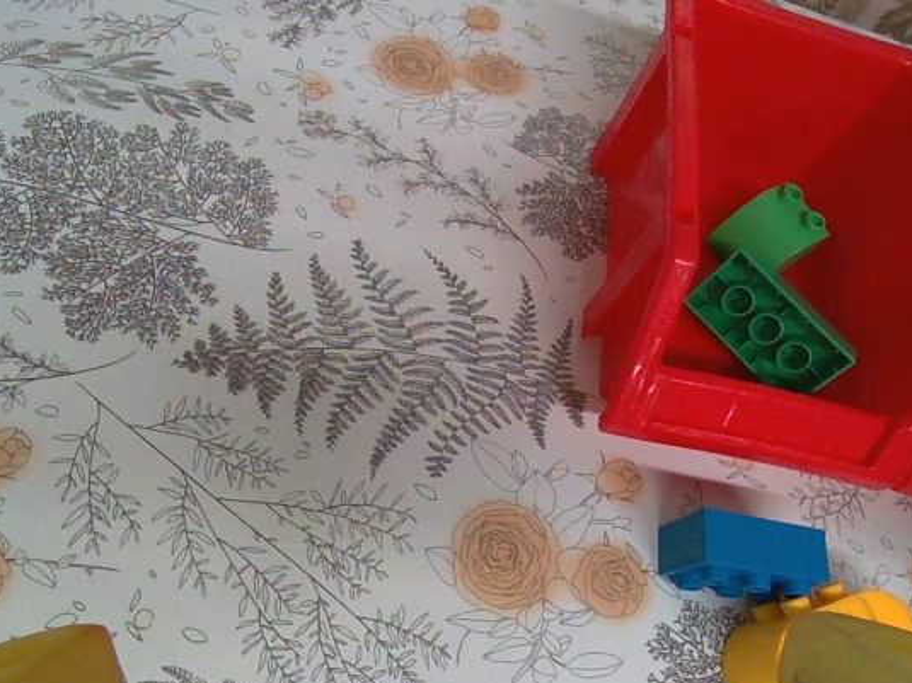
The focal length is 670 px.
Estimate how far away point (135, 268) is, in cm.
25.3
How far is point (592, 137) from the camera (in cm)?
33.0
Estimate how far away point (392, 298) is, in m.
0.271
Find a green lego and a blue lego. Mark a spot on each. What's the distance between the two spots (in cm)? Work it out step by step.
Green lego: at (754, 310), depth ~ 27.8 cm
Blue lego: at (738, 554), depth ~ 22.4 cm
Gap across the image ~ 9.6 cm
Depth gap = 27.8 - 22.4 = 5.4 cm
Distance = sqrt(gap across the image**2 + depth gap**2) = sqrt(9.6**2 + 5.4**2) = 11.0 cm
